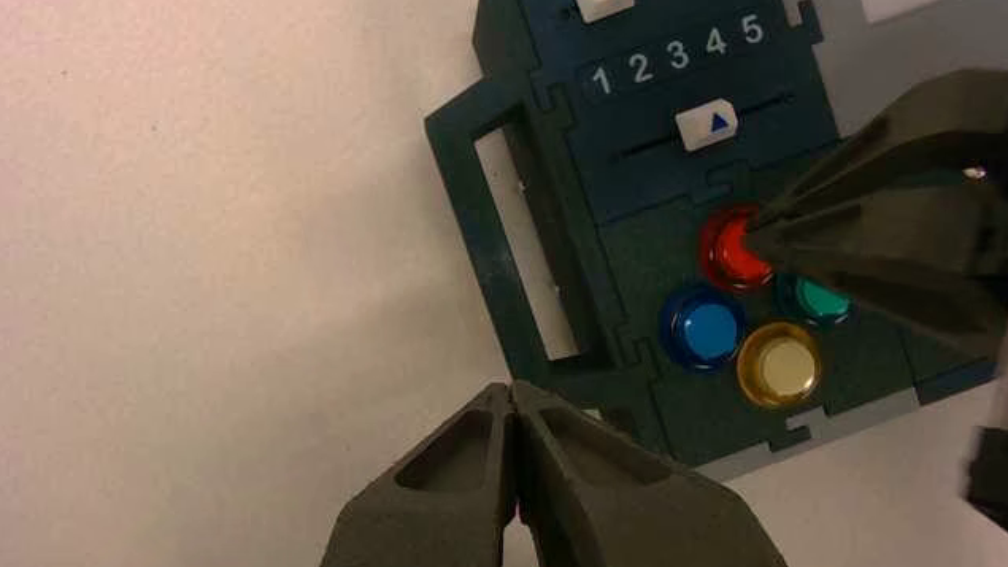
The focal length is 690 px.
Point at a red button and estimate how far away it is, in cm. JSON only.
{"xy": [735, 269], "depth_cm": 24.9}
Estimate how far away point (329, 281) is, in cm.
33.4
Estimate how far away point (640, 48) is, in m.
0.250
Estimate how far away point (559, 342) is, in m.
0.311
